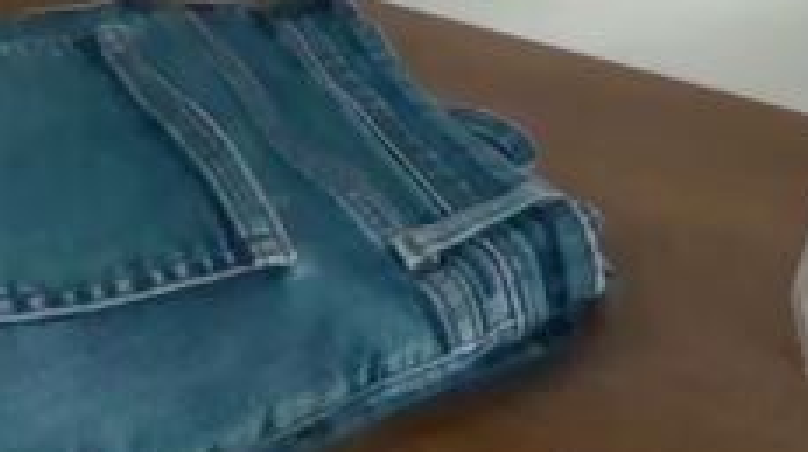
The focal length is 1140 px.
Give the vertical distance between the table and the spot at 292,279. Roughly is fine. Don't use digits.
Two inches
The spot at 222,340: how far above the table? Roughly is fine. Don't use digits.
Two inches
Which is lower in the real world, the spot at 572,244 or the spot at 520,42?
The spot at 520,42
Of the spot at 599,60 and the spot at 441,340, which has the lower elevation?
The spot at 599,60
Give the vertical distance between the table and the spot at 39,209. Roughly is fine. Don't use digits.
Two inches
